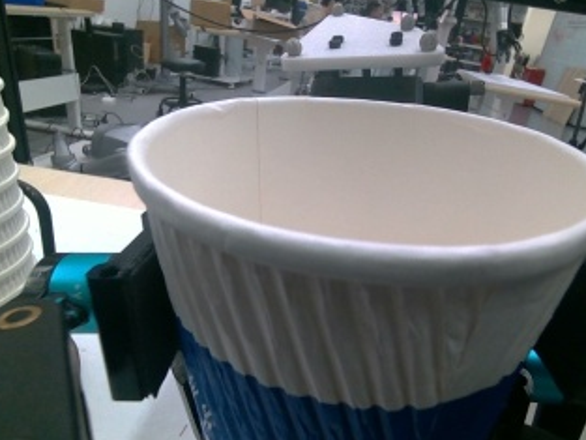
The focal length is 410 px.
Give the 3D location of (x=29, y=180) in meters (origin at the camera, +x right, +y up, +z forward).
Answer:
(-0.354, 0.053, 0.554)

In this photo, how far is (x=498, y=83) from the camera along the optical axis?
2.375m

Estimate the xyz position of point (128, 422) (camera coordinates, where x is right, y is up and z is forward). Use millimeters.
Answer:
(-101, -124, 251)

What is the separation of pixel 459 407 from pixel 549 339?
0.034 metres

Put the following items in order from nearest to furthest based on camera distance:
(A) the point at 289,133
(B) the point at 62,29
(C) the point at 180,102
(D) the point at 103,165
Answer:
(A) the point at 289,133 → (D) the point at 103,165 → (B) the point at 62,29 → (C) the point at 180,102

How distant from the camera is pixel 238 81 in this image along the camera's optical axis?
4.136m

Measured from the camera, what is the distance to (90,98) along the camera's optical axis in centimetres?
319.9

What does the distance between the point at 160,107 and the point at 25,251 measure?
3186mm

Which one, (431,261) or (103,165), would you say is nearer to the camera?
(431,261)

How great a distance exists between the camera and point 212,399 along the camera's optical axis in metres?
0.071

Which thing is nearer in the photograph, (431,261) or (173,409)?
(431,261)

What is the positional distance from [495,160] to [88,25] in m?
4.097

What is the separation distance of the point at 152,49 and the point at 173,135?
4197mm

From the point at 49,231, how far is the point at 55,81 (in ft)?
7.889

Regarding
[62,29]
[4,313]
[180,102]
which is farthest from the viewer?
[180,102]

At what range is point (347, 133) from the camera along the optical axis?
12.2cm

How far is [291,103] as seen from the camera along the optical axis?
11.8cm

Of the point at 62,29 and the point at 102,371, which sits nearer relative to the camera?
the point at 102,371

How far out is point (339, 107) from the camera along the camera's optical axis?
0.120 m

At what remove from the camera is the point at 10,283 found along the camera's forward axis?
0.211m

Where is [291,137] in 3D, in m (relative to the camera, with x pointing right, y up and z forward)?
(0.000, 0.025, 0.122)

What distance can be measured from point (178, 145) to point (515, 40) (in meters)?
2.984

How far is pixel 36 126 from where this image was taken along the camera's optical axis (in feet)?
7.855
